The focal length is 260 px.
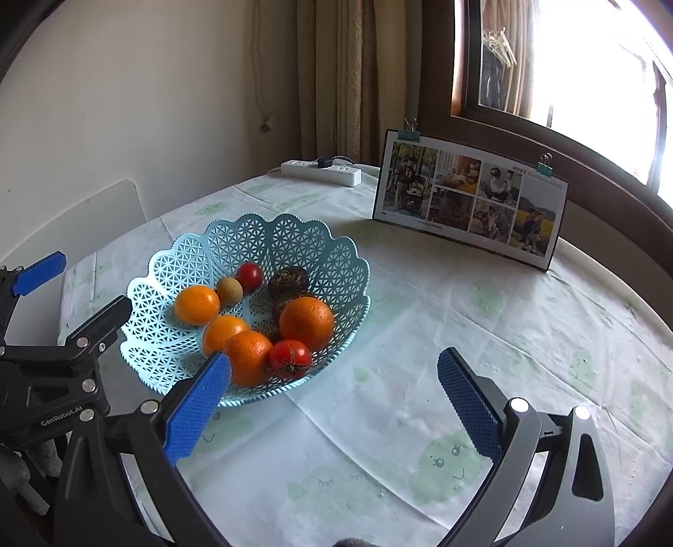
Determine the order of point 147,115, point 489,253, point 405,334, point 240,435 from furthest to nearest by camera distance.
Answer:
point 147,115, point 489,253, point 405,334, point 240,435

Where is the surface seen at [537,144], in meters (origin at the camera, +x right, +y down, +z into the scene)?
(0.557, -0.364, 0.471)

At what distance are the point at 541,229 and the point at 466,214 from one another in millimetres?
126

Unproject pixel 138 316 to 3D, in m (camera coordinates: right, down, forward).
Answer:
(-0.174, 0.035, 0.178)

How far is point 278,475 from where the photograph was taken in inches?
5.06

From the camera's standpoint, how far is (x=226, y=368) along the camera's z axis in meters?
0.104

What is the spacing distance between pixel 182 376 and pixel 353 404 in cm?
13.0

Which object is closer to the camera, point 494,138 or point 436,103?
point 494,138

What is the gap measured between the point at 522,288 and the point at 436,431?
229 millimetres

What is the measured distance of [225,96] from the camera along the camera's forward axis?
61.2 centimetres

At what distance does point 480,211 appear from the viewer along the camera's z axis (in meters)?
0.320

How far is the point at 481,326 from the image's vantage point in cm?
22.7

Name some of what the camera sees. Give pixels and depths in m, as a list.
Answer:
- light blue lattice basket (294,235): 0.272 m
- small brown kiwi (229,290): 0.228 m
- clipped photo card (471,196): 0.319 m
- white power strip (322,171): 0.513 m

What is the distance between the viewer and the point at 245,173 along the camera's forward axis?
81.0cm

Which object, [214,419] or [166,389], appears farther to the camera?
[214,419]

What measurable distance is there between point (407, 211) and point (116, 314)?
0.368 metres

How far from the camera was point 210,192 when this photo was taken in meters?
0.753

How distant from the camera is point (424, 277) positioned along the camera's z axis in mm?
284
